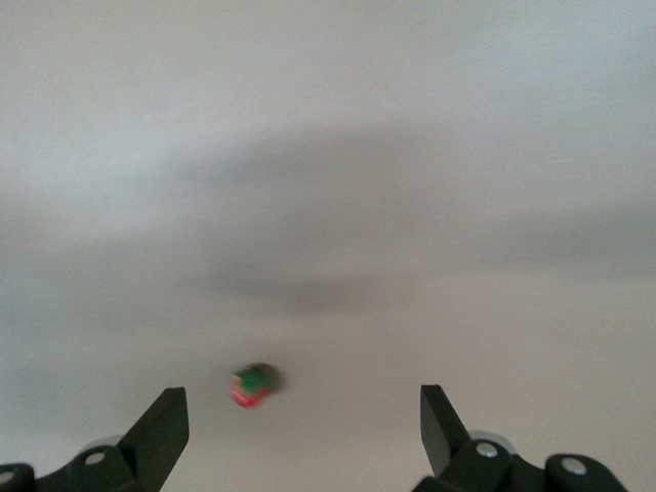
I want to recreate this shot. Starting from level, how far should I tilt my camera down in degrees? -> 67
